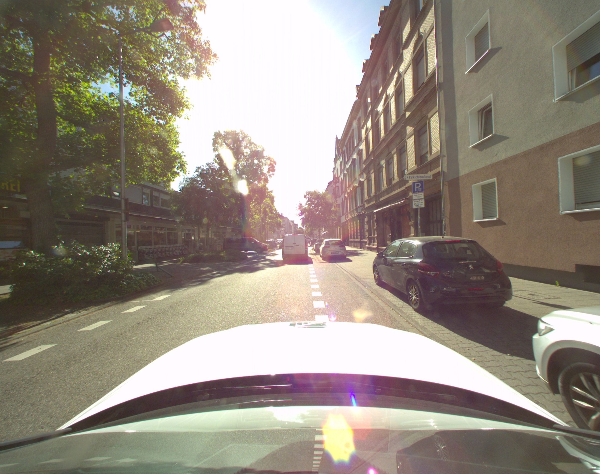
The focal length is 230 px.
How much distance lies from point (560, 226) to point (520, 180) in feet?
5.59

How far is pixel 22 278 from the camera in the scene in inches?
250

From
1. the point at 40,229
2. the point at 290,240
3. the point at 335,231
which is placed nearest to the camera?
the point at 40,229

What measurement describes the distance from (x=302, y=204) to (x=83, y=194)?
25.1 m

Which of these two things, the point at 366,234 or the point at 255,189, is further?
the point at 255,189

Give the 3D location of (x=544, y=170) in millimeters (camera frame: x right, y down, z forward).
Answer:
(6544, -1751, 5911)

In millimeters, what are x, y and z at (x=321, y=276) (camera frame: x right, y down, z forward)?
(866, 1549, 9029)

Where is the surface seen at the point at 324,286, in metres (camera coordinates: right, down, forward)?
(0.78, 1.52, 7.07)

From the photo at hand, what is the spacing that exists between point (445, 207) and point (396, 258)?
6.50 m

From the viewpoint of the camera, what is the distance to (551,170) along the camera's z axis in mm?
5725

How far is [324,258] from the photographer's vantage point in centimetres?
1615

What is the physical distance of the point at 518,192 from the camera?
6672 millimetres

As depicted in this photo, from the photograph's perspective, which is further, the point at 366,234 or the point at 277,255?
the point at 366,234

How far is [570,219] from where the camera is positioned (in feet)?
17.6

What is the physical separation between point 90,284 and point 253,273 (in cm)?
529

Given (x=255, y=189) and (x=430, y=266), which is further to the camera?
(x=255, y=189)

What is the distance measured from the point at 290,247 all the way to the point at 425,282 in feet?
39.3

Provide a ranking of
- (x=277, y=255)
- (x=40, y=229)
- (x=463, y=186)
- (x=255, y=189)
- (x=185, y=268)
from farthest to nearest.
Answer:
(x=255, y=189)
(x=277, y=255)
(x=185, y=268)
(x=463, y=186)
(x=40, y=229)

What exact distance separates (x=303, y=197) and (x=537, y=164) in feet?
85.7

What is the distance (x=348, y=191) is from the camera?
31.8m

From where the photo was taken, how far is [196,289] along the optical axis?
7.45m

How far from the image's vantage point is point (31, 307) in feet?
19.6

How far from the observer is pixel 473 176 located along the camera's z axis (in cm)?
840
